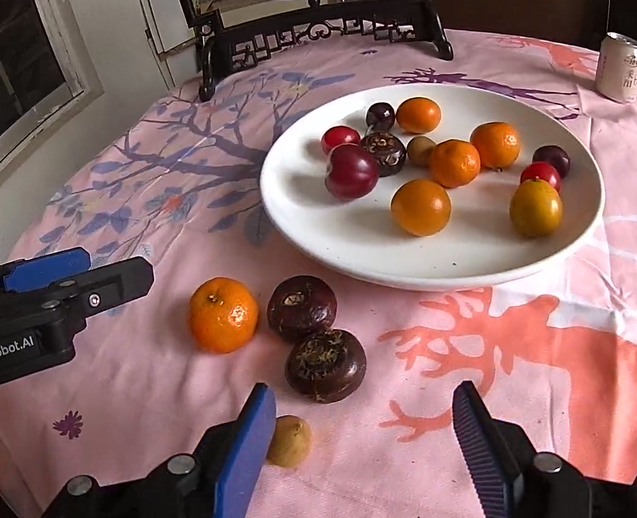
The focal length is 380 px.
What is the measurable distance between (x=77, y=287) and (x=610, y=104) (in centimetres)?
54.8

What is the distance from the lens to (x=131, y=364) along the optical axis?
0.749 feet

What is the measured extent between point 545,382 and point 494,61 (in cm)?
48.3

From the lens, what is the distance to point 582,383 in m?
0.154

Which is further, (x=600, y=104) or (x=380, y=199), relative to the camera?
(x=600, y=104)

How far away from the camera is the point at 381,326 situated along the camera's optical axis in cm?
21.0

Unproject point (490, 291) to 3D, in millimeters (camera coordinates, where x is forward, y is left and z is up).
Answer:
(207, -101, -18)

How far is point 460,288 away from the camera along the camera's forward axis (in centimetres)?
17.8

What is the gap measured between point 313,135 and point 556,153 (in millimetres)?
205

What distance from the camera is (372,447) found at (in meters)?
0.165

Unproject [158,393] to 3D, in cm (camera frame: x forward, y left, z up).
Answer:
(20.9, 10.2, -8.0)

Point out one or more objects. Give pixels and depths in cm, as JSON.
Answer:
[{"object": "mandarin", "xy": [223, 315], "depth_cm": 20.2}, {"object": "drink can", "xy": [623, 67], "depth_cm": 31.2}, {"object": "small tan fruit", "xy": [288, 440], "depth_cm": 15.8}, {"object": "white plate", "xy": [348, 245], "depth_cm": 24.8}, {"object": "dark red plum", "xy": [350, 172], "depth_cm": 25.0}]

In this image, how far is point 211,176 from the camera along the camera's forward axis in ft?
1.182

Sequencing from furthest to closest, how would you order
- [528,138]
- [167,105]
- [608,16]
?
1. [608,16]
2. [167,105]
3. [528,138]

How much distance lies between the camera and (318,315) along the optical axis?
204 mm

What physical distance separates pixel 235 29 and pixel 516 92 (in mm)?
433

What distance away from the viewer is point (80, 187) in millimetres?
438

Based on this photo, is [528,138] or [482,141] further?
[528,138]
